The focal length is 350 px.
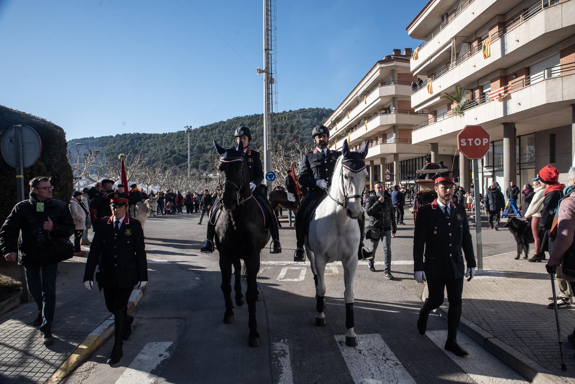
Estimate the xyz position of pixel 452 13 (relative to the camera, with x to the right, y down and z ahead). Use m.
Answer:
(12.46, -13.45, 26.77)

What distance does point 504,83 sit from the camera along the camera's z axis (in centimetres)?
2173

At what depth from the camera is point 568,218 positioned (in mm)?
3945

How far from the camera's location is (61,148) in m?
9.97

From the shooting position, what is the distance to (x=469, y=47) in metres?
25.2

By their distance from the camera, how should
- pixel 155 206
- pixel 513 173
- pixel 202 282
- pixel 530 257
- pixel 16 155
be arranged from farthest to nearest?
pixel 155 206
pixel 513 173
pixel 530 257
pixel 202 282
pixel 16 155

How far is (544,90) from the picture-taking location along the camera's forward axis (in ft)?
53.7

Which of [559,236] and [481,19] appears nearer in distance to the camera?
[559,236]

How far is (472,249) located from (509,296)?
2.56 meters

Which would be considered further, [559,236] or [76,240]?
[76,240]

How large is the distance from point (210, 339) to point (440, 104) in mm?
29842

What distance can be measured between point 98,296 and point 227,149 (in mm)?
3985

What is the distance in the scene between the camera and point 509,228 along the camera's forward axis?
9.57 meters

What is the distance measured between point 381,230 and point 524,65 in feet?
59.2

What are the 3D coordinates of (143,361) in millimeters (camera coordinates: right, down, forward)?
(-1760, 2078, 4332)

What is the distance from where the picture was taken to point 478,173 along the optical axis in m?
7.70

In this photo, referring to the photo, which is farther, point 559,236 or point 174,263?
point 174,263

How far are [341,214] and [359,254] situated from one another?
1187 mm

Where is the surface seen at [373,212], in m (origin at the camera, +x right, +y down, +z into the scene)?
(2.00, 0.48, 8.27)

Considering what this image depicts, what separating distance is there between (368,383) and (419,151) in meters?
38.2

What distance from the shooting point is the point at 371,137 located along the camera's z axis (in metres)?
46.2

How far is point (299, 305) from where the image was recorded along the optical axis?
20.6ft

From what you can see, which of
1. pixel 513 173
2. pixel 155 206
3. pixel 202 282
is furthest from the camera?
pixel 155 206
